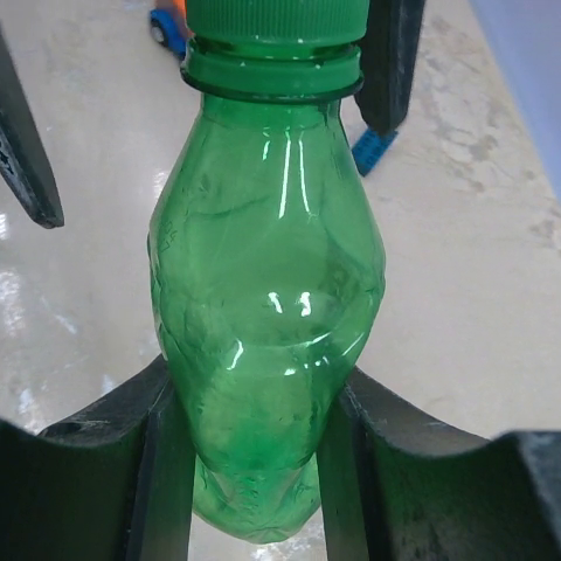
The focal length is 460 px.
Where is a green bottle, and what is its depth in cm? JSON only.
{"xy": [267, 251], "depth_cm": 8.5}
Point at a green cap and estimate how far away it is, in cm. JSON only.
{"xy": [254, 47], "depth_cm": 7.0}
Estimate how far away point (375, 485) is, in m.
0.071
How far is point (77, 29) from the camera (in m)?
0.476
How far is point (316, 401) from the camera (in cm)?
10.0
